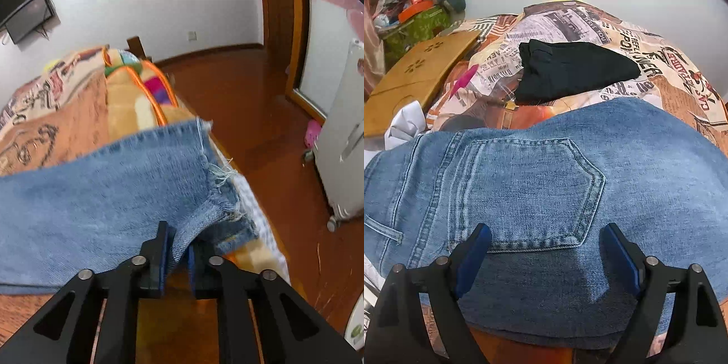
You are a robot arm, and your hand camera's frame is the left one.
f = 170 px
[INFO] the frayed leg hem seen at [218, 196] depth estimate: 12 cm
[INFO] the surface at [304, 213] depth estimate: 58 cm
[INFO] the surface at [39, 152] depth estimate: 21 cm
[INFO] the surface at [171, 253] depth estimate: 9 cm
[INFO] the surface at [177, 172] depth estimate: 14 cm
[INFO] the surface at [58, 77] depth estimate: 36 cm
